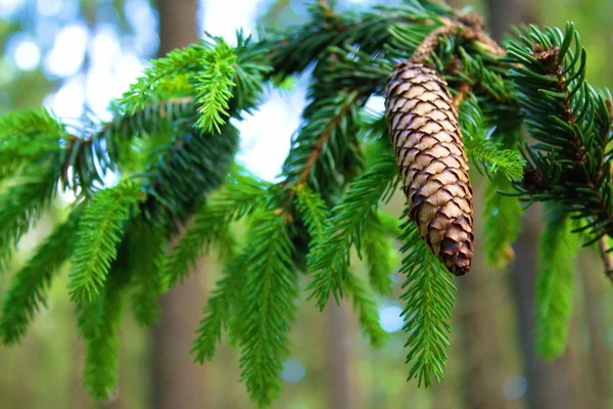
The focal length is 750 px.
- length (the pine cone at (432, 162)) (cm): 11.3
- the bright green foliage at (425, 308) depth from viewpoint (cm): 39.6
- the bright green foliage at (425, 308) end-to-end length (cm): 8.7
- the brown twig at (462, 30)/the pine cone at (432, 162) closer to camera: pine cone
